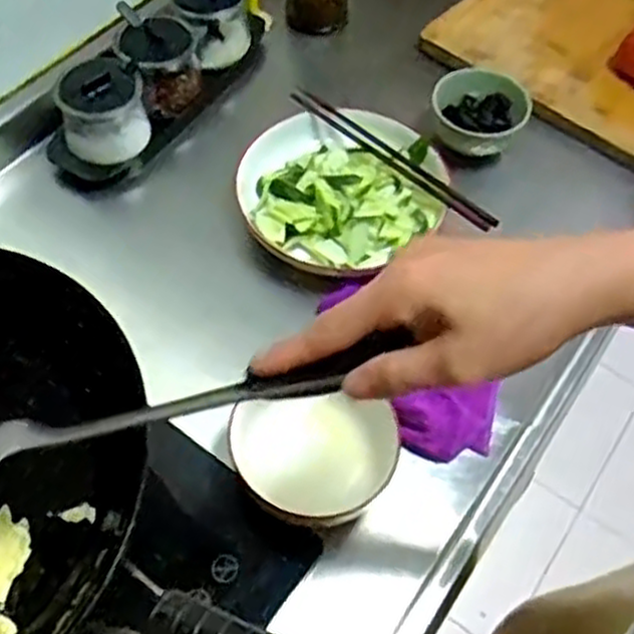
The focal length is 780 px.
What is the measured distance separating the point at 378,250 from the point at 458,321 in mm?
376

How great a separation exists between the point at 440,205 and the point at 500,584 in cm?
85.0

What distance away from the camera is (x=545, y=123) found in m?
0.796

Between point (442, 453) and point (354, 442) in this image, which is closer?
point (354, 442)

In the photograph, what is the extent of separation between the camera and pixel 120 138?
745 mm

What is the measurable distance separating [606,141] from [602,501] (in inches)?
30.93

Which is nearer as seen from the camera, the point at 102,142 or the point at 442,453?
the point at 442,453

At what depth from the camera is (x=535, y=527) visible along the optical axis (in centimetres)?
140.1

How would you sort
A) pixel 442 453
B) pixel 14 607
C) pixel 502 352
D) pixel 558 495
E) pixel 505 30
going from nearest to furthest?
pixel 502 352 → pixel 14 607 → pixel 442 453 → pixel 505 30 → pixel 558 495

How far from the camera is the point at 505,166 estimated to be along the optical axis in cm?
78.7

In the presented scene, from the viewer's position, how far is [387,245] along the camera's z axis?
2.330 feet

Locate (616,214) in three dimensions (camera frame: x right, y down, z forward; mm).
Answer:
(308, -107, 809)

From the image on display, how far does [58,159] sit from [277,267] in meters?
0.260

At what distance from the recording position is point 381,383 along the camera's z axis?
0.359 metres

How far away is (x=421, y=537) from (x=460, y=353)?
51.0 cm

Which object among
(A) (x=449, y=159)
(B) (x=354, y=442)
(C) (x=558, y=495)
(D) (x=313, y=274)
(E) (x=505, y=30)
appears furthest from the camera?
(C) (x=558, y=495)

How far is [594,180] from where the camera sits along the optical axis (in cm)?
79.4

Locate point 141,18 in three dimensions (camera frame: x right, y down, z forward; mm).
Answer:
(-185, -315, 797)

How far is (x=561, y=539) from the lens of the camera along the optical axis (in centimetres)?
139.0

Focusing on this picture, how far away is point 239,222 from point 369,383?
40.1 centimetres

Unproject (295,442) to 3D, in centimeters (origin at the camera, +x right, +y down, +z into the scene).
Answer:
(-1.5, 8.7, 54.8)

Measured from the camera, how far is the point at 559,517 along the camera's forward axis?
1.377m

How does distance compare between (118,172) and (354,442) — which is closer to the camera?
(354,442)
